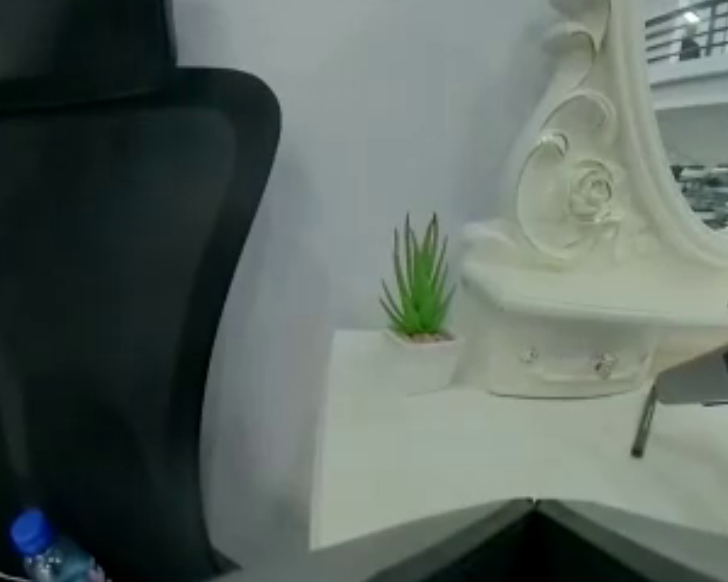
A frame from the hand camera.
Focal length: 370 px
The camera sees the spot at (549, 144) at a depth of 0.324 m.
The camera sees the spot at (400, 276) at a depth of 0.286 m.
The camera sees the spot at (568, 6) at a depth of 0.295 m.
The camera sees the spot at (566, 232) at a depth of 0.351 m.
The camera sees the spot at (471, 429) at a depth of 0.239 m.
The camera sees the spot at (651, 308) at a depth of 0.256 m.
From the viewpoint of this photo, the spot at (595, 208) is 0.328 m away.
